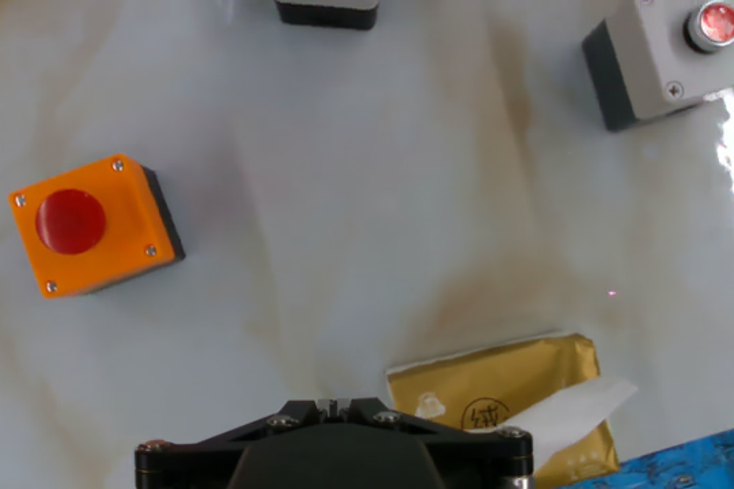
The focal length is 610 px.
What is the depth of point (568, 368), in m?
0.396
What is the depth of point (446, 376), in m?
0.400
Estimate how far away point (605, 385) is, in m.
0.367
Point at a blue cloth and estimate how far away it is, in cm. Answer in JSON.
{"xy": [721, 462], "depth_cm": 44.8}
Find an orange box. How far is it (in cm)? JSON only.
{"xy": [95, 226], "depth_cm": 36.7}
